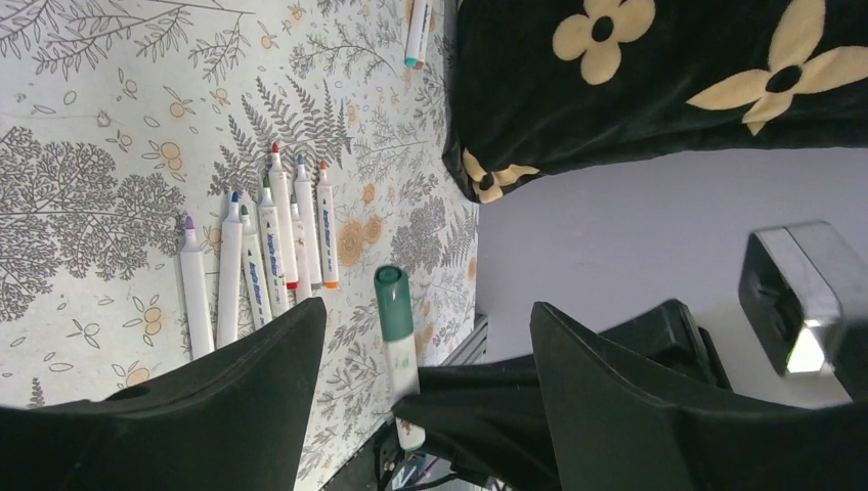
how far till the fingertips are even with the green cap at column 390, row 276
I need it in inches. About 0.5 inches
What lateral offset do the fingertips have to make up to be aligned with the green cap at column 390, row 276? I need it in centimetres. Left by 1.4 centimetres
